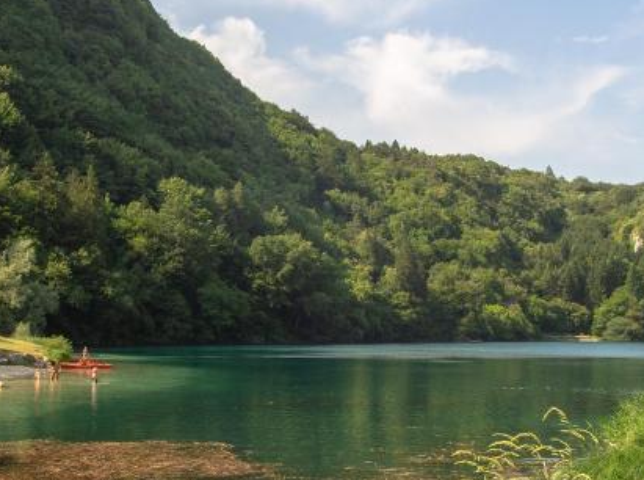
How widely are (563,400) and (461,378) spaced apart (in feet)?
50.7

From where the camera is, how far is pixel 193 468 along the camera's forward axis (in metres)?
20.4

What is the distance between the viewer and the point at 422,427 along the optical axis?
28899 mm

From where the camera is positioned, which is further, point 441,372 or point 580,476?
point 441,372

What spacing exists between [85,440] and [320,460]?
7.65 meters

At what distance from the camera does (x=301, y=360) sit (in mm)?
75912

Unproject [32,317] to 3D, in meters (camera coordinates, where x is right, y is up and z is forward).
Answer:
(-25.16, -6.87, 71.44)

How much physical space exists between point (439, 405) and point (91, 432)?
54.2 feet

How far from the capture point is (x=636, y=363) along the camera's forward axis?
75.6 meters

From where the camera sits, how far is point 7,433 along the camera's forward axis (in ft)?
83.2

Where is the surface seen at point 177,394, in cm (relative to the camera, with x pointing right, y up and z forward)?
(-712, -768, 4017)

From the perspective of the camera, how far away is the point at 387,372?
6015cm

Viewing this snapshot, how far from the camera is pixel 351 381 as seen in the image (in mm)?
50208

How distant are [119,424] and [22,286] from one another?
47131mm

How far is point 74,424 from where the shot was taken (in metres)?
28.1

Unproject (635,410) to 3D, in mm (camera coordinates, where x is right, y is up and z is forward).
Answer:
(7288, -3966, 18605)

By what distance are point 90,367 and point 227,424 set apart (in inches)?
973

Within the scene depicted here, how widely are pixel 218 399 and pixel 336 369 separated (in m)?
25.4

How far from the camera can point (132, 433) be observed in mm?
26411
